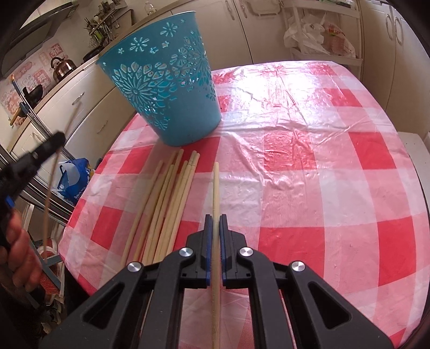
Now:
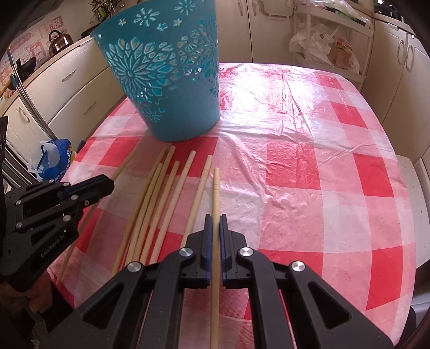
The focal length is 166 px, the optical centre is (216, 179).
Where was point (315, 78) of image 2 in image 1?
[307, 69]
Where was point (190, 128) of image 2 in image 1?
[194, 131]
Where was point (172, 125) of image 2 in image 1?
[178, 131]
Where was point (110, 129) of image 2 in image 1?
[125, 142]
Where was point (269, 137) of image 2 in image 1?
[266, 130]
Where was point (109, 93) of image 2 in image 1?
[120, 111]
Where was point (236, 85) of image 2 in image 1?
[234, 88]
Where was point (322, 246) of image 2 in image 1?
[322, 220]
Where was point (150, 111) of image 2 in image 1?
[158, 120]
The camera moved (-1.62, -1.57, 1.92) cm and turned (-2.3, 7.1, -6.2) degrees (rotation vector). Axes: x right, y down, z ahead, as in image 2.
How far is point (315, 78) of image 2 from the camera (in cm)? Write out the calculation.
In image 1: (307, 69)
Lens distortion: too large to triangulate
Estimated depth ≈ 24.4 cm
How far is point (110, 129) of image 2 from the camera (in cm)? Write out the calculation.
In image 1: (125, 142)
Lens distortion: too large to triangulate
Estimated depth ≈ 23.8 cm
